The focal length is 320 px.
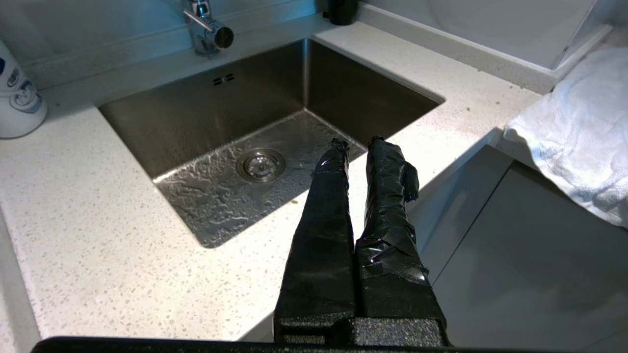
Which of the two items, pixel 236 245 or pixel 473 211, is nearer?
pixel 236 245

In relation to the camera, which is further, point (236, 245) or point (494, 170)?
point (494, 170)

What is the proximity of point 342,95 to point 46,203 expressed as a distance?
0.618 m

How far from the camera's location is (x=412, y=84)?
63.5 centimetres

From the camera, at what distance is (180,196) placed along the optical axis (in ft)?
2.240

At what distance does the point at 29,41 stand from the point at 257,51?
1.305 feet

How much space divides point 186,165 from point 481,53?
69.3 centimetres

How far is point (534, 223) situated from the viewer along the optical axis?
1.931 feet

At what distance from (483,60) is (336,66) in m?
0.321

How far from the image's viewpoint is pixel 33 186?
40.4 cm

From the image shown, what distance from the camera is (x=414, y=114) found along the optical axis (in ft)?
2.157

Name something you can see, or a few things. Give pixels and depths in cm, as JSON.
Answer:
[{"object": "sink", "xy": [206, 117], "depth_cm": 71.3}]

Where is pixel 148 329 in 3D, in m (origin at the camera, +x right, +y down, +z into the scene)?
(-0.151, 0.132, 0.288)

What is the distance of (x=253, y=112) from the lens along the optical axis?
79.5cm

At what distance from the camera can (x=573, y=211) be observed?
0.523 metres

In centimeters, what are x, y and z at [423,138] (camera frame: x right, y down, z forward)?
(17.3, -7.2, 50.5)

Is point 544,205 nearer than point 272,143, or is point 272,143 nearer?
point 544,205

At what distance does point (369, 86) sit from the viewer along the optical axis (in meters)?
0.717
